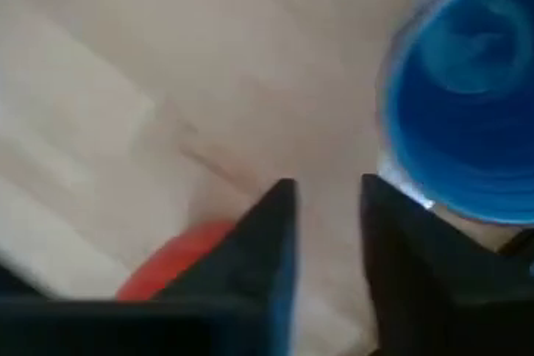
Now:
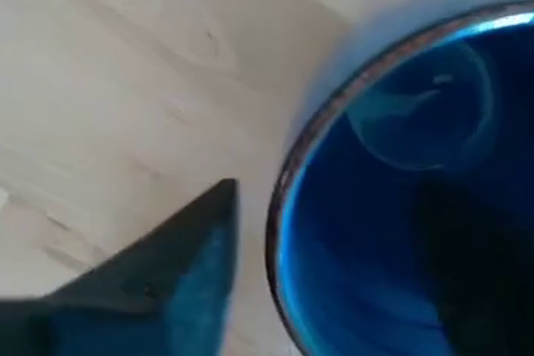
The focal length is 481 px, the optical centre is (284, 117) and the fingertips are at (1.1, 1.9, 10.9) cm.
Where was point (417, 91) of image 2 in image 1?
[471, 33]
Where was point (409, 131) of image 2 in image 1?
[464, 64]
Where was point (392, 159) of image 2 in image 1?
[452, 86]
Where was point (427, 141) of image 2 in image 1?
[476, 72]
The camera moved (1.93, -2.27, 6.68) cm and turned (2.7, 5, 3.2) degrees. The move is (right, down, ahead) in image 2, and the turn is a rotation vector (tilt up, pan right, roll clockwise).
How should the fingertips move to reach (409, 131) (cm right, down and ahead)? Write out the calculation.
Match in image 1: (464, 64)
Lens distortion: small
Without the rotation = (464, 64) rotated by (-2.7, -5, -3.2) degrees = (414, 80)
Shift in y = 80 − 131 = -51 px
Pixels from centre = 80 − 117 = -37 px
Depth = (focal length × move down − pixels from centre × move ahead) / shift = (481 × (-2.27) − (-37) × 6.68) / (-51) = (-1091.87 − (-247.16)) / (-51) = -844.71 / (-51) = 16.6 cm
Right of the camera = (x − centre x) × depth / focal length = (409 − 284) × 16.6 / 481 = 4.3 cm
Down from the camera = (y − centre y) × depth / focal length = (131 − 117) × 16.6 / 481 = 0.5 cm
Offset = (right, down, depth) − fingertips = (4.3, 0.5, 16.6) − (1.1, 1.9, 10.9) = (3.2, -1.4, 5.7) cm
Would the fingertips close on that exact spot? no
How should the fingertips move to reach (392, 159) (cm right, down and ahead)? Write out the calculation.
Match in image 1: (452, 86)
Lens distortion: small
Without the rotation = (452, 86) rotated by (-2.7, -5, -3.2) degrees = (405, 101)
Shift in y = 101 − 159 = -58 px
Pixels from centre = 101 − 117 = -16 px
Depth = (focal length × move down − pixels from centre × move ahead) / shift = (481 × (-2.27) − (-16) × 6.68) / (-58) = (-1091.87 − (-106.88)) / (-58) = -984.99 / (-58) = 17.0 cm
Right of the camera = (x − centre x) × depth / focal length = (392 − 284) × 17.0 / 481 = 3.8 cm
Down from the camera = (y − centre y) × depth / focal length = (159 − 117) × 17.0 / 481 = 1.5 cm
Offset = (right, down, depth) − fingertips = (3.8, 1.5, 17.0) − (1.1, 1.9, 10.9) = (2.7, -0.4, 6.1) cm
Would the fingertips close on that exact spot? no
